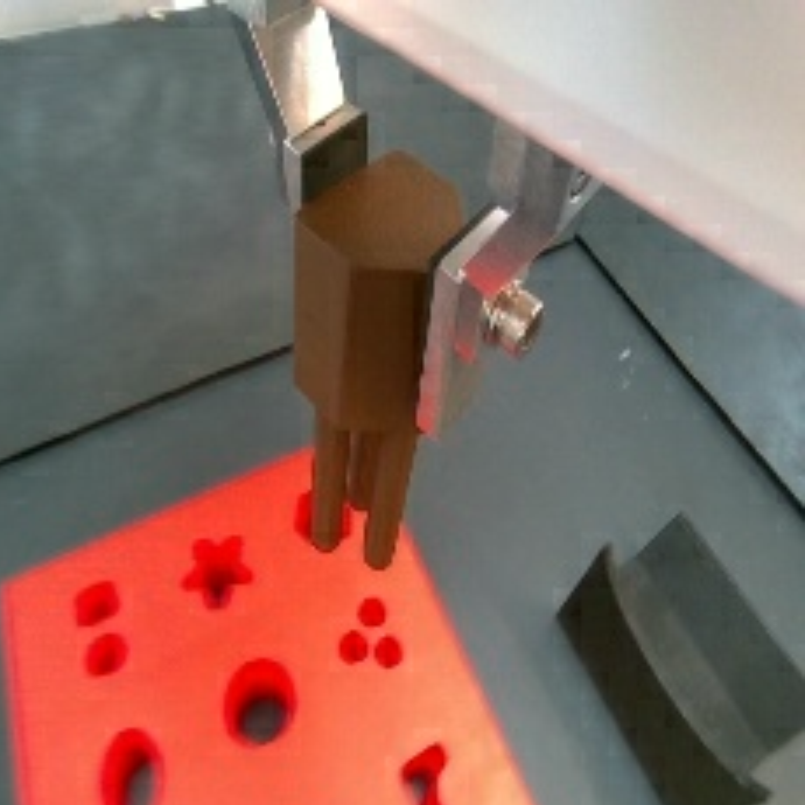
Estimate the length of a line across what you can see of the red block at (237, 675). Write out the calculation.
Real size ≈ 24.9 cm
Edges: (8, 675), (470, 675)
Size in the image = 470 - 8 = 462 px
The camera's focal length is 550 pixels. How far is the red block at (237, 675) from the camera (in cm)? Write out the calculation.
Depth = focal length × real size / size in the image = 550 × 24.9 / 462 = 29.6 cm
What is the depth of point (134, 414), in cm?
43.5
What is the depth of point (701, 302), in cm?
50.8
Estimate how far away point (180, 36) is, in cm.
41.0
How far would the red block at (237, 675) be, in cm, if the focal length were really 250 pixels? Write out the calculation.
Depth = focal length × real size / size in the image = 250 × 24.9 / 462 = 13.5 cm
